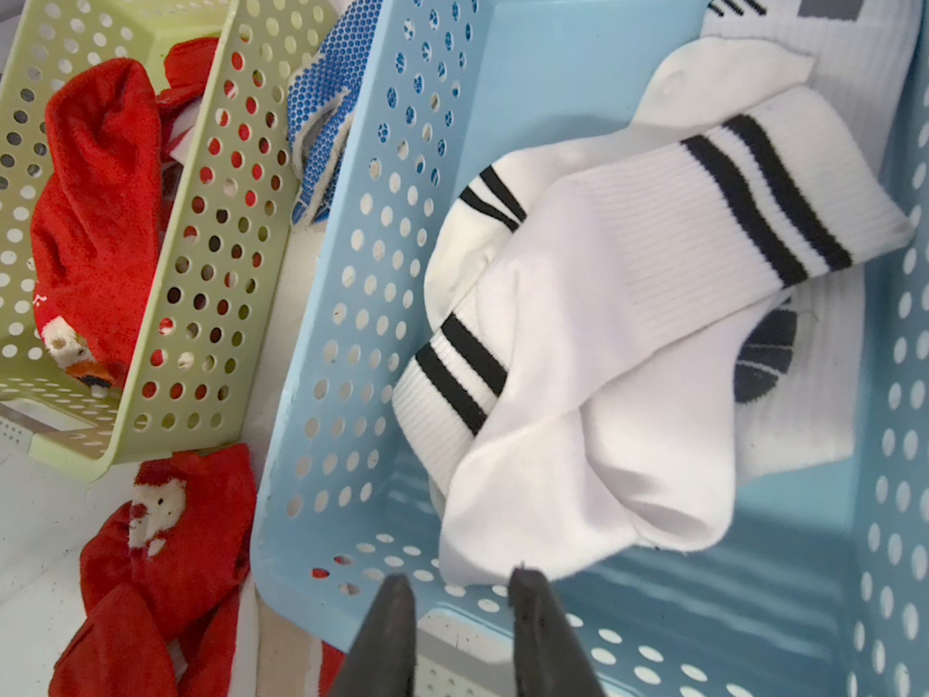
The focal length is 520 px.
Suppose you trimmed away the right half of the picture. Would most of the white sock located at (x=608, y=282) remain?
no
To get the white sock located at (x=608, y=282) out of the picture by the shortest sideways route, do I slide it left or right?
right
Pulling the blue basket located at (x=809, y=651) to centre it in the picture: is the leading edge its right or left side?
left
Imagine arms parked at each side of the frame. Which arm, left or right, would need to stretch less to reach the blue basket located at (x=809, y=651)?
right
